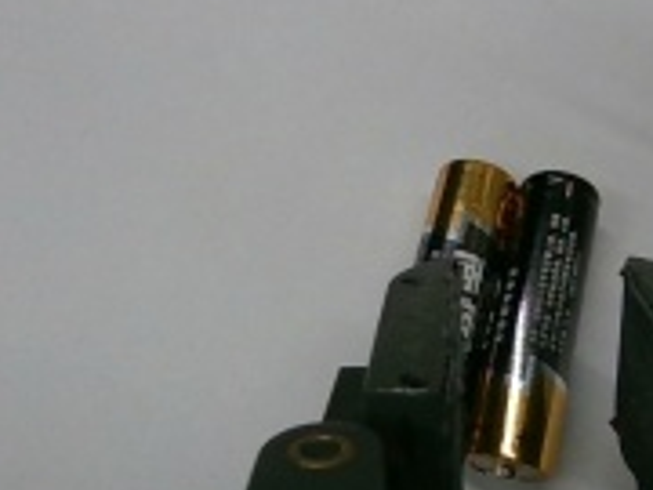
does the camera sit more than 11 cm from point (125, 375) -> yep
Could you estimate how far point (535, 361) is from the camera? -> 11.5 cm
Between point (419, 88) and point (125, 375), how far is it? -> 7.6 cm
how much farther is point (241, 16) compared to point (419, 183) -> 3.0 cm
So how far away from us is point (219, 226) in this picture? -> 15.4 cm
